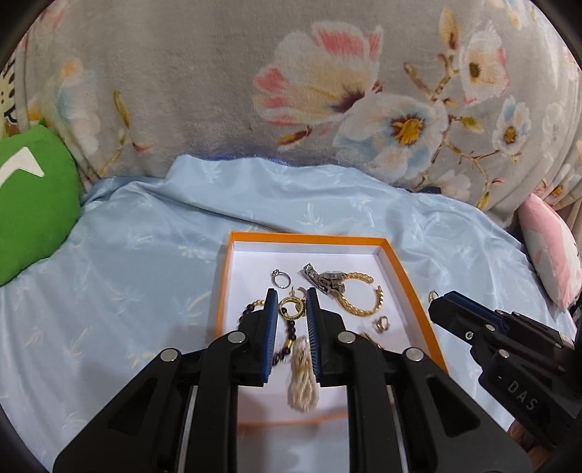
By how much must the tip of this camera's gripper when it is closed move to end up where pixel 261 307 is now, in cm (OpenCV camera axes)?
(-2.9, 3.7, 8.7)

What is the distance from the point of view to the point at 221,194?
0.988 feet

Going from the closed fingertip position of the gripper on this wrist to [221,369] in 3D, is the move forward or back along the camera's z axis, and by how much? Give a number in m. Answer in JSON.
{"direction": "back", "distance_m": 0.072}

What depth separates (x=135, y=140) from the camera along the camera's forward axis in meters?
0.28

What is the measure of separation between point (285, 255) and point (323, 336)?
19.9 cm

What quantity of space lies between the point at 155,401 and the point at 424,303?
289 millimetres

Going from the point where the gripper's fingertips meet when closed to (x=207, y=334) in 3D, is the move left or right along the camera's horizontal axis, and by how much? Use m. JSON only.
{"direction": "left", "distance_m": 0.078}

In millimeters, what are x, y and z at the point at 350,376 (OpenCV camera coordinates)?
(20, 47, 63)

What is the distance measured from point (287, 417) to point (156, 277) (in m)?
0.20

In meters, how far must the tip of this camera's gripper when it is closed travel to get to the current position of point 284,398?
0.10

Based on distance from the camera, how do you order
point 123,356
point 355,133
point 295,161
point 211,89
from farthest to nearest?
point 295,161 → point 355,133 → point 211,89 → point 123,356

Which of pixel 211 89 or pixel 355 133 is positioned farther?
pixel 355 133

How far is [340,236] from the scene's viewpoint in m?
0.28

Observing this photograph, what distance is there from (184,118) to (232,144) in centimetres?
9.0

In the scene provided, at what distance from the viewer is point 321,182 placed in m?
0.33

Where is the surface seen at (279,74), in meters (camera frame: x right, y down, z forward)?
(-0.015, -0.220, 0.247)

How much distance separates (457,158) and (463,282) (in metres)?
0.27

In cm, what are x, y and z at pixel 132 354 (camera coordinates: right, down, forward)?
(-14.8, 11.0, 14.7)

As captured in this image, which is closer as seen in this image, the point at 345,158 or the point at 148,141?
the point at 148,141

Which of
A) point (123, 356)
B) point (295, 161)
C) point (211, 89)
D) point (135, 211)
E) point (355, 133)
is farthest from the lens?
point (295, 161)

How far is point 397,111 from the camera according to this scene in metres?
0.29

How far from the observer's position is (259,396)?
0.488 feet

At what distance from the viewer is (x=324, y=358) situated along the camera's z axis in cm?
6.9

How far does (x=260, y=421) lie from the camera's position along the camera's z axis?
0.429ft

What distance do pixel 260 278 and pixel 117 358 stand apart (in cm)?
18.2

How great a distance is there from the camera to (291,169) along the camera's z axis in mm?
336

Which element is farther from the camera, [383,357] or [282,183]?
[282,183]
